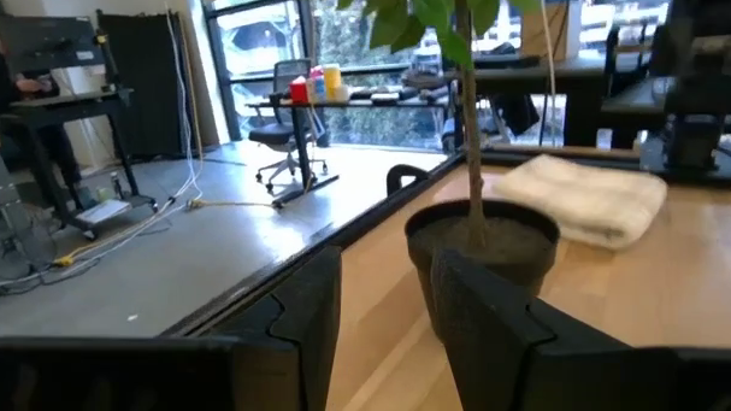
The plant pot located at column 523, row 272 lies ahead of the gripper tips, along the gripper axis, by 14.7 centimetres.
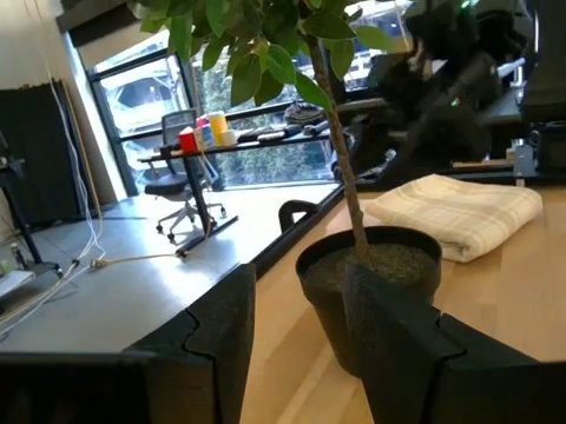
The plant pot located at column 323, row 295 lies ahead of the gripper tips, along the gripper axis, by 15.5 centimetres.
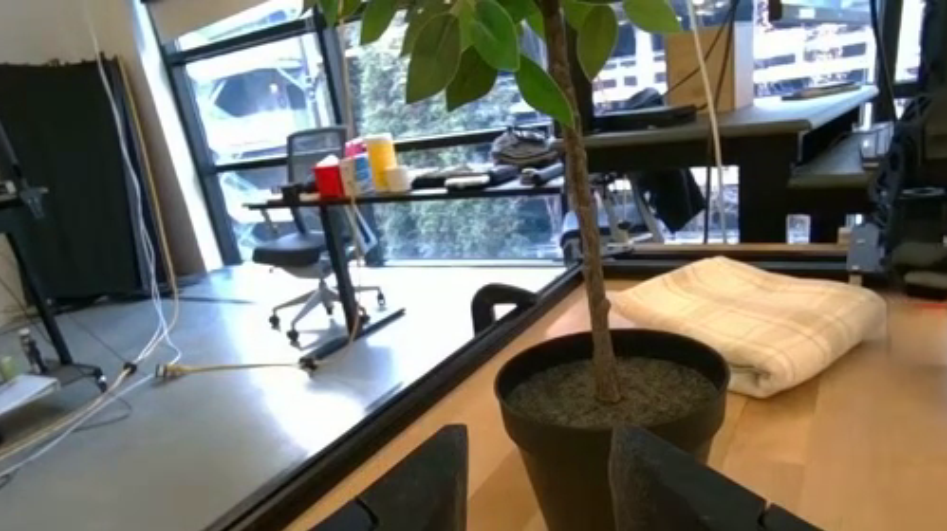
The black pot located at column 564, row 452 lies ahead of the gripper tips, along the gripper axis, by 15.5 centimetres.
